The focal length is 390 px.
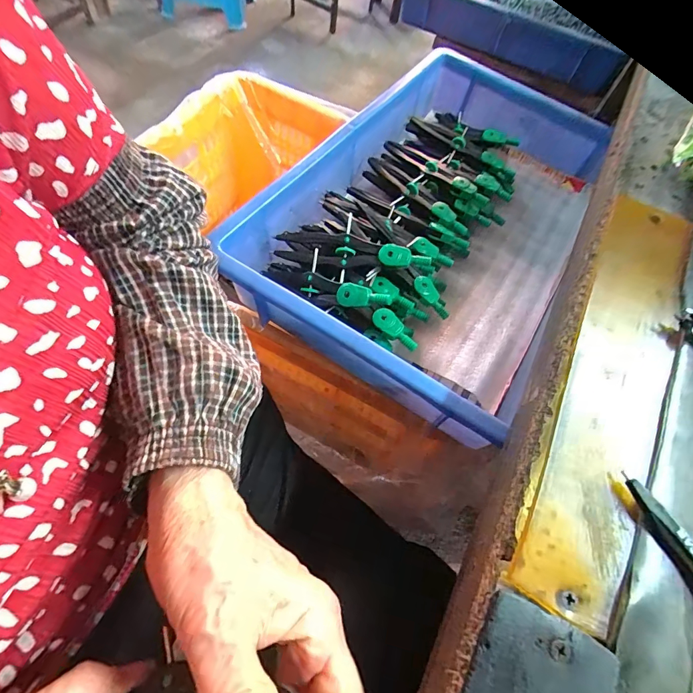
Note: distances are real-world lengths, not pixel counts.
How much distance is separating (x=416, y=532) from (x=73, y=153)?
1.182 ft

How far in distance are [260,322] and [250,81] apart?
1.423 ft

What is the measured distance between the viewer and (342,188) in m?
0.418

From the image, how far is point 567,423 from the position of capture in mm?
194

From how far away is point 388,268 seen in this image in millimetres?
348

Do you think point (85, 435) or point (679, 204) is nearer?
point (85, 435)

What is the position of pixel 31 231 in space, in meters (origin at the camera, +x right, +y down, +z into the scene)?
(-0.124, -0.045, 0.153)

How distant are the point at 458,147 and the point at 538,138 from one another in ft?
0.419

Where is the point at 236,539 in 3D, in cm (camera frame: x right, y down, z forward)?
(-4.7, 8.3, 16.8)

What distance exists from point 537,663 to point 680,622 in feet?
0.224

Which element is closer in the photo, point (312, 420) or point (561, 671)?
point (561, 671)

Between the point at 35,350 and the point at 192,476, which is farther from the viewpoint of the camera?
the point at 192,476

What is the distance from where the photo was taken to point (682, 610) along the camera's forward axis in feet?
0.532

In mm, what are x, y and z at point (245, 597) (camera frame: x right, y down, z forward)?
(-39, 98, 151)

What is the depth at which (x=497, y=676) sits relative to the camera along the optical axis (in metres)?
0.141

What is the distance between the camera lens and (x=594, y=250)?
270 mm

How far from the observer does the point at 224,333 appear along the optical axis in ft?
0.845

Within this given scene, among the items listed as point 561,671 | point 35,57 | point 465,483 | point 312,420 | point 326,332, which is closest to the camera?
point 561,671

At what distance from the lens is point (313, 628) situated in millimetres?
160

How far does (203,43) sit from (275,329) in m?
2.119

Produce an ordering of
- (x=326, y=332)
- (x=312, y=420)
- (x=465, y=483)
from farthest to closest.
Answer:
(x=312, y=420) → (x=465, y=483) → (x=326, y=332)

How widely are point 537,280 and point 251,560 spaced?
39.0cm

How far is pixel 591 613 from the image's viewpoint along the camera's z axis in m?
0.160
